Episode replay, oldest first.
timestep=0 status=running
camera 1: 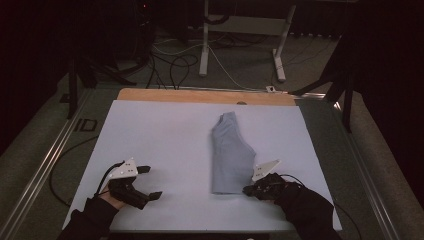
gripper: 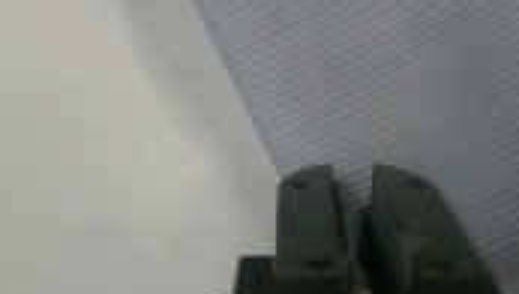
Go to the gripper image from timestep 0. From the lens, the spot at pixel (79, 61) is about 6 inches away.
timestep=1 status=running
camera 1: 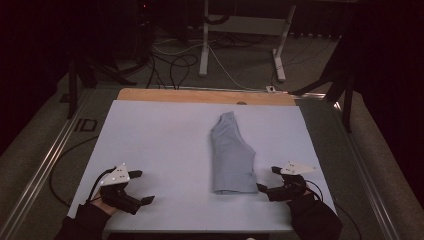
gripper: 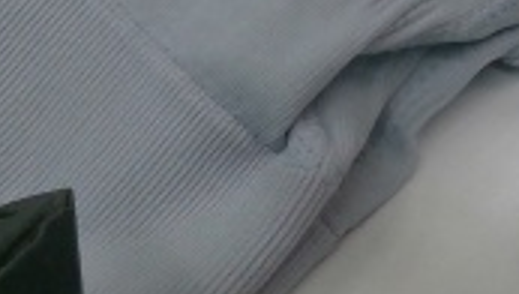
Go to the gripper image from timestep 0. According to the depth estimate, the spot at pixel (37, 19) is 6 inches from the camera.
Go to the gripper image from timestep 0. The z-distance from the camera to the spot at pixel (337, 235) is 3 inches.
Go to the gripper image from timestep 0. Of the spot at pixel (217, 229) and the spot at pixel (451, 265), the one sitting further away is the spot at pixel (217, 229).
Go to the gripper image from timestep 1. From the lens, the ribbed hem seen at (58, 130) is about 6 inches away.
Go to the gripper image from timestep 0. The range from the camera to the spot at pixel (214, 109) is 5 inches.
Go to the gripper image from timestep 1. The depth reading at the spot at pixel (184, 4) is 6 inches.
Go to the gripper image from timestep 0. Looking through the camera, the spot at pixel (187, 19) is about 6 inches away.
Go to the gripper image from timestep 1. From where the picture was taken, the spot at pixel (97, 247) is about 6 inches away.
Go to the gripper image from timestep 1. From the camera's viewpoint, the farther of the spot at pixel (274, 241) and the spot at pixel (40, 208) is the spot at pixel (274, 241).
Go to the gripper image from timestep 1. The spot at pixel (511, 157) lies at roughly 6 inches from the camera.
